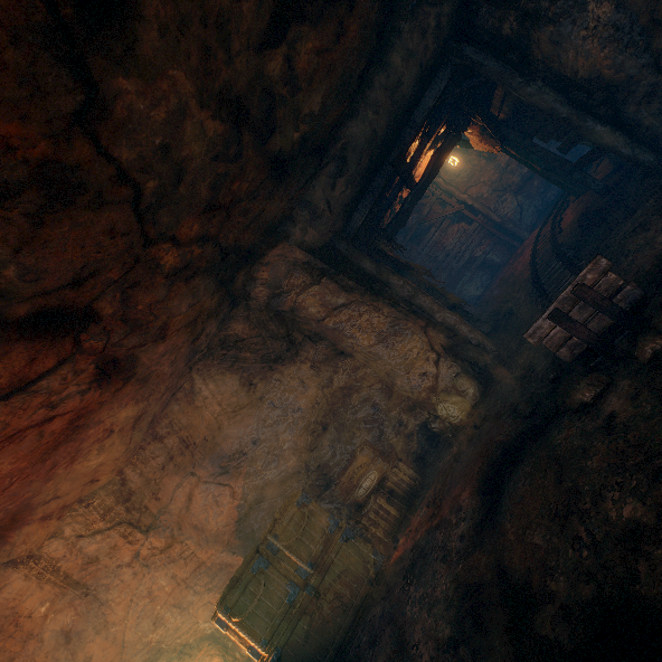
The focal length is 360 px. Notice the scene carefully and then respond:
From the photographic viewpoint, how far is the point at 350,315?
291 inches

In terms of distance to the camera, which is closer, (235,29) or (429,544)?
(235,29)

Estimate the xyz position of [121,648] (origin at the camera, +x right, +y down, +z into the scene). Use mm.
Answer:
(-4062, 6153, 7080)

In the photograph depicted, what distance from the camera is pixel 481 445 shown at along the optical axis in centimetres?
509

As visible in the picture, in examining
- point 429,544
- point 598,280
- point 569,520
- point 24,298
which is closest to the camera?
point 569,520

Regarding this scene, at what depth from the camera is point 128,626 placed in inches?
285

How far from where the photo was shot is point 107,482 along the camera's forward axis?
7.12 metres

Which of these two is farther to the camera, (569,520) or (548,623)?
(569,520)

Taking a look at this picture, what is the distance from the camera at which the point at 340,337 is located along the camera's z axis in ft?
25.5

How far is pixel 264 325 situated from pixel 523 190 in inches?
502

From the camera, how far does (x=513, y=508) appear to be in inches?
142

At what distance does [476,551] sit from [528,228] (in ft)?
46.2

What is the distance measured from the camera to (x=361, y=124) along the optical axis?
6.55 metres

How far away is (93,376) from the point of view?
464 centimetres

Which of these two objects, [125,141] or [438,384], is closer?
[125,141]

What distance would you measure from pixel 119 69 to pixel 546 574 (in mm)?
5016

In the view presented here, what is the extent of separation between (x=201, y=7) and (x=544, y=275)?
8.14 m

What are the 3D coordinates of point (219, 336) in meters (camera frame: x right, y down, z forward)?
(-2.33, 0.10, 7.58)

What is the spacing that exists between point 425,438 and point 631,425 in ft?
18.6

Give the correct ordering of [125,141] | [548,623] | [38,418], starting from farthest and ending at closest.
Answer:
[38,418] > [125,141] > [548,623]

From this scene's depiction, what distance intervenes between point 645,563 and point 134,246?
4.91 m

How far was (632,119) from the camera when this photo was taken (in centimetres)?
585

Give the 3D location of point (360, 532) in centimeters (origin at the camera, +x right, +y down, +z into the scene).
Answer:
(67, 450, 799)
